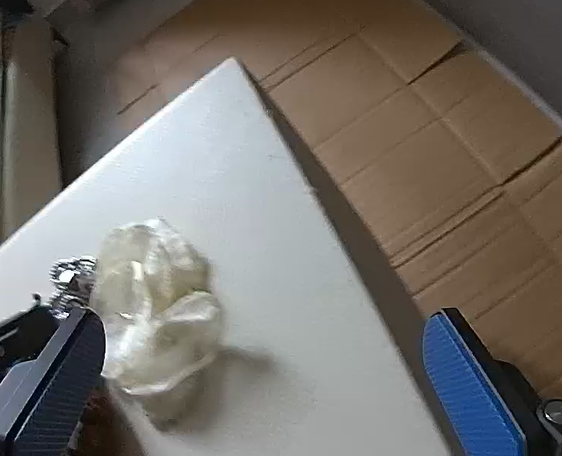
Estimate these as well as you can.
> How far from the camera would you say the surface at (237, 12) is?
105cm
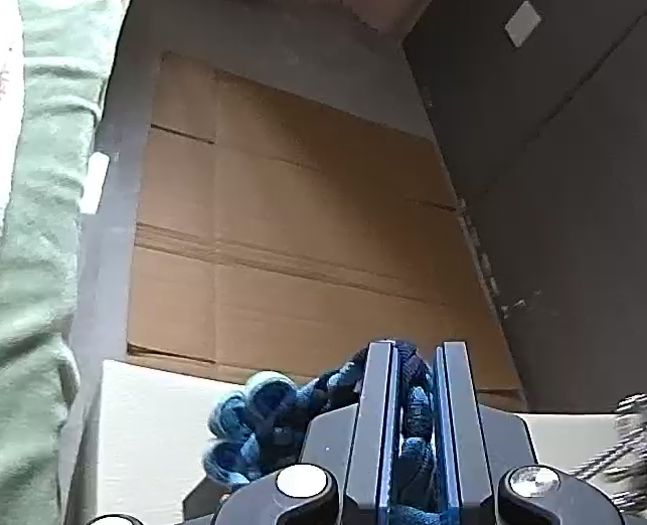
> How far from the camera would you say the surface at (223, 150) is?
111cm
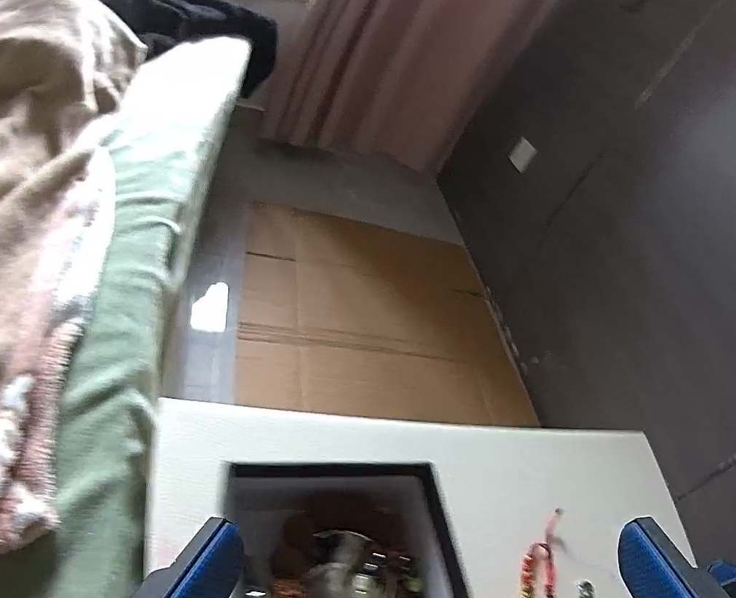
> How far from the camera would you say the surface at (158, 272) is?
35cm
